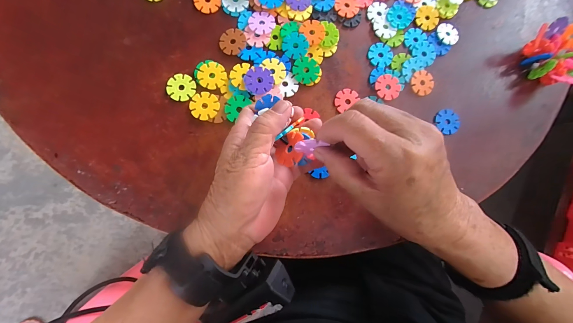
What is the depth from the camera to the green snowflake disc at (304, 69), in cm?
30.5
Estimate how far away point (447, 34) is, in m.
0.331
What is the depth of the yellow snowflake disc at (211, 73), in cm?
29.1
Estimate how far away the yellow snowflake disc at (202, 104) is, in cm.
28.6
